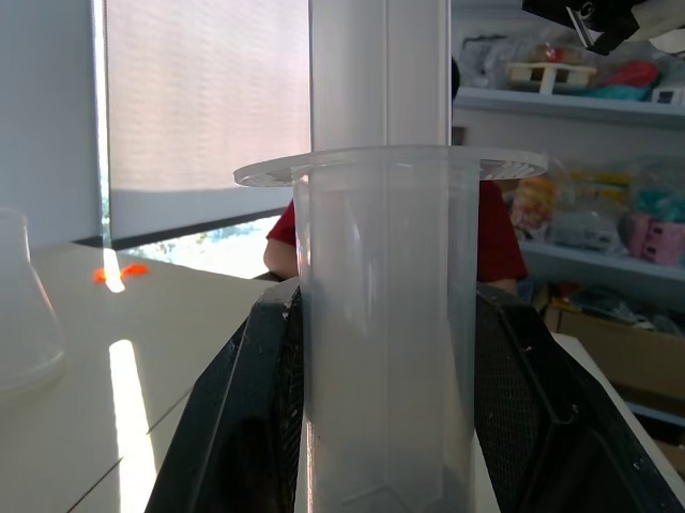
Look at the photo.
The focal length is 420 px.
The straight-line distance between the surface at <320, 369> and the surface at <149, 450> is 10.5 in.
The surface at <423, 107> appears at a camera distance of 3.1 in.
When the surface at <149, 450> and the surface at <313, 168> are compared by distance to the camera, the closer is the surface at <313, 168>.
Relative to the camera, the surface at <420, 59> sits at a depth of 3.0 in.
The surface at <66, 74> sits 33.1 in from the camera.
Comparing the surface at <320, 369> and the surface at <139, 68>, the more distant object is the surface at <139, 68>.
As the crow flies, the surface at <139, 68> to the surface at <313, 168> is 43.4 in.
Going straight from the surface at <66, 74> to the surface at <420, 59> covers 39.9 in.
